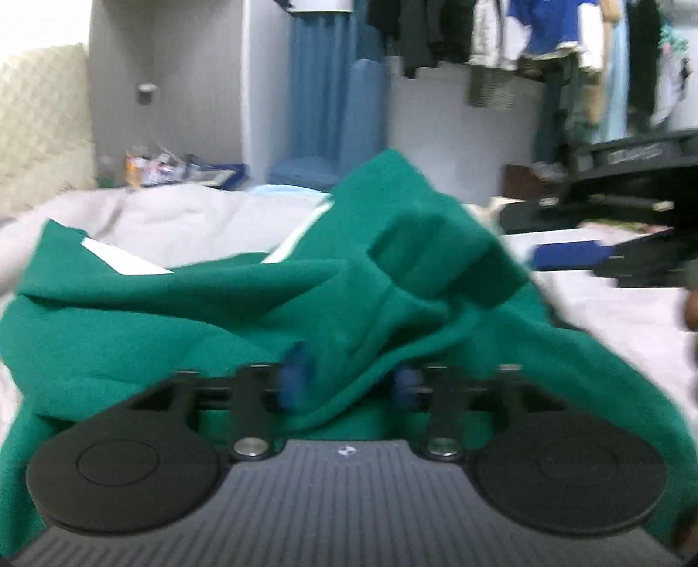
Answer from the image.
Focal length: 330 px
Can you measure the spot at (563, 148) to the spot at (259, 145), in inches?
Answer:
Close to 76.4 inches.
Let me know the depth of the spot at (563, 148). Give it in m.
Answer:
Roughly 1.798 metres.
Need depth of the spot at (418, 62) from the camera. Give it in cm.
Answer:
It's about 108.0 centimetres away.
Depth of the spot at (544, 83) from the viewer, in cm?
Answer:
177.2 centimetres from the camera.
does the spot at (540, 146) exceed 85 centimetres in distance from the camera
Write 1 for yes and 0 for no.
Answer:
1
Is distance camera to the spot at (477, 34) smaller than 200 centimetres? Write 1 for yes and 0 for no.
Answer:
1
